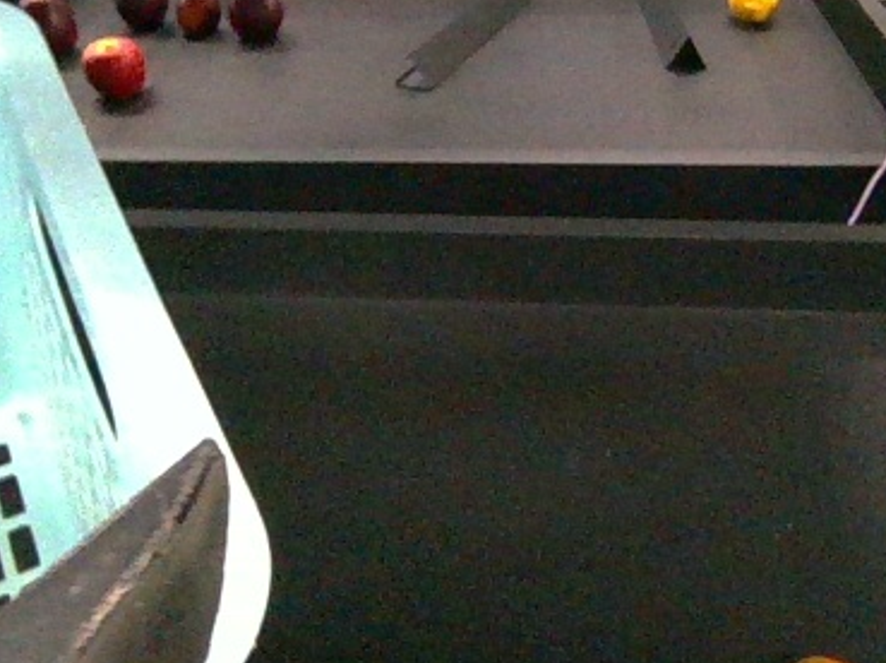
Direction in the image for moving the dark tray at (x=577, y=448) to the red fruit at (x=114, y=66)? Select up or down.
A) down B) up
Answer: B
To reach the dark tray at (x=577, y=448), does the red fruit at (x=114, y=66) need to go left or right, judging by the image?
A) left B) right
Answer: B
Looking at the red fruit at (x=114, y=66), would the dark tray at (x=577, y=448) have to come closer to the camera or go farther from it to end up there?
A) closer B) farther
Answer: B
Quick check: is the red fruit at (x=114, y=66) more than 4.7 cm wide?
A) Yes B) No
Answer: A
